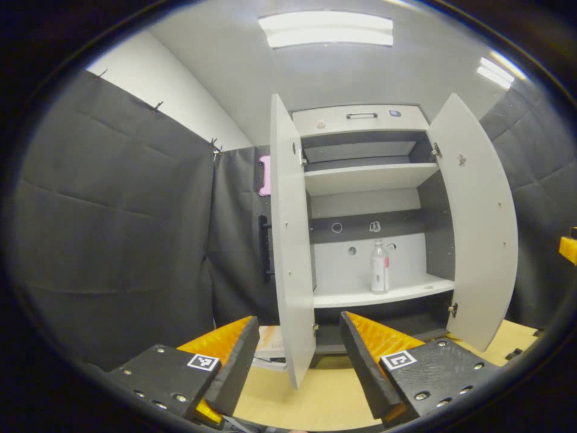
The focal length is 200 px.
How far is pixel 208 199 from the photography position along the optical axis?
4.128 ft

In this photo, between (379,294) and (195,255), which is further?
(195,255)

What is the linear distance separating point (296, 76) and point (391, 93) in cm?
103.5

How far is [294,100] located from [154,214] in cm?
213.8

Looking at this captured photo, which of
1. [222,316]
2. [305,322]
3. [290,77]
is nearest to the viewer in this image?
[305,322]

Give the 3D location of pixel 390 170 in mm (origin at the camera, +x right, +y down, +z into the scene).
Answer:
(345, -180, 573)

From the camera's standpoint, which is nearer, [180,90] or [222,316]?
[222,316]

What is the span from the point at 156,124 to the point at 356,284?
57.19 inches

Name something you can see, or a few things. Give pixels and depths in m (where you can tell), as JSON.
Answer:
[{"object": "clear bottle", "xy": [378, 266]}, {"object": "white cabinet", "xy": [360, 120], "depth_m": 0.596}]

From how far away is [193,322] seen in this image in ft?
2.83

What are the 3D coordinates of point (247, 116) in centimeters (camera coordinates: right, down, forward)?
(-61.5, -168.3, 247.3)

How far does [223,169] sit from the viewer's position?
132.1 centimetres

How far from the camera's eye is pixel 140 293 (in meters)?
0.63

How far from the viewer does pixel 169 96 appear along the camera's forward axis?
46.98 inches

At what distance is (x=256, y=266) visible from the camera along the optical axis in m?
1.07

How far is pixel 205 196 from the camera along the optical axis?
4.019 ft

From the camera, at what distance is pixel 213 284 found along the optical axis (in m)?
1.09

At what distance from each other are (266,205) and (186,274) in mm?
672
